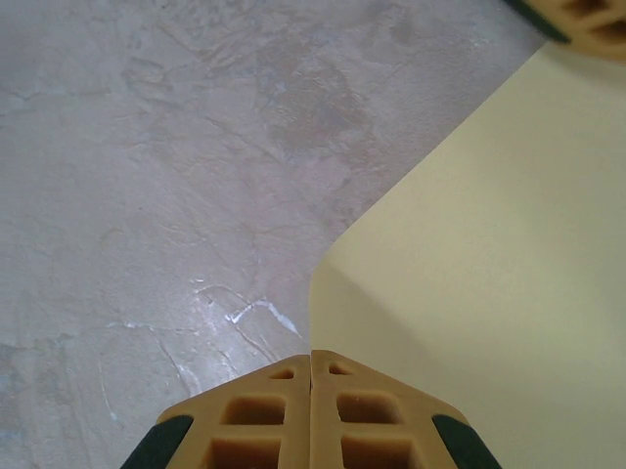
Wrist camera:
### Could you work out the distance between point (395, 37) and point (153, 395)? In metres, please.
About 0.184 m.

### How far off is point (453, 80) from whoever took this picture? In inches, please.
About 6.3 in.

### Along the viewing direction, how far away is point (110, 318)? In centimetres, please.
About 16.6 cm.

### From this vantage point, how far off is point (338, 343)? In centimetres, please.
About 13.8 cm.

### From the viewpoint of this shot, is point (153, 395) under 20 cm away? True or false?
True.

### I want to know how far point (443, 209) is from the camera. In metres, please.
About 0.143 m.

